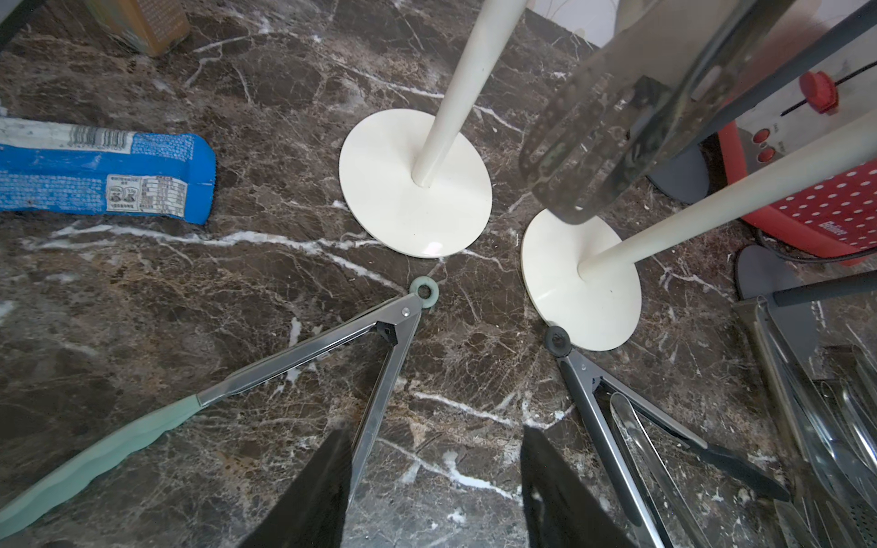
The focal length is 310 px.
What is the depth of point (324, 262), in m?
0.227
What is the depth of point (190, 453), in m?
0.172
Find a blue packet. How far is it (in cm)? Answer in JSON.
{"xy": [87, 170], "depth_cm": 18.5}
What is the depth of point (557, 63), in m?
0.398
